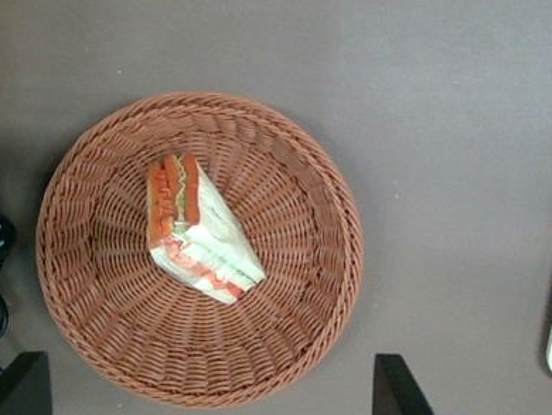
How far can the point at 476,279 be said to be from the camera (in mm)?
562

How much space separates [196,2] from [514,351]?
473 mm

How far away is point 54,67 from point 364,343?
16.14 inches

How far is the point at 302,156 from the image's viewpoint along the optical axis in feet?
1.562

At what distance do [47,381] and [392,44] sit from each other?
0.448 m

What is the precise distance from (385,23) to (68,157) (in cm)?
31.2

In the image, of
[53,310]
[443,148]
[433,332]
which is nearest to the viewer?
[53,310]

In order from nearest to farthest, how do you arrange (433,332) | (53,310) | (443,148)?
(53,310) < (443,148) < (433,332)

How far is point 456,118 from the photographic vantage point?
52.8 cm

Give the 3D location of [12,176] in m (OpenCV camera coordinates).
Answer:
(-0.258, -0.031, 0.525)

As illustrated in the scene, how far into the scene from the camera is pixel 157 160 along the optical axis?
1.684 feet

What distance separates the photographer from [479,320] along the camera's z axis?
0.571 metres

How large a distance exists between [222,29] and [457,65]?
224mm

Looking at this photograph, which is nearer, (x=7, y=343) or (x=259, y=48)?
(x=259, y=48)

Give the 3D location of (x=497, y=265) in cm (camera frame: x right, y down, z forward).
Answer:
(22.2, 5.8, 56.0)

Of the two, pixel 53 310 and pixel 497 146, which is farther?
pixel 497 146

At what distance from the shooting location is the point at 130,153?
0.508m

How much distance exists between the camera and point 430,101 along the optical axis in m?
0.524

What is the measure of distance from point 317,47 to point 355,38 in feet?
0.120

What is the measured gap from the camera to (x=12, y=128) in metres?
0.516

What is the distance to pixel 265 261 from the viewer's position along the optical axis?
0.534 metres

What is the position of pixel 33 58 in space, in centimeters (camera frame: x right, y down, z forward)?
(-22.9, -14.0, 50.3)

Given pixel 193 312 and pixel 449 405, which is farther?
pixel 449 405
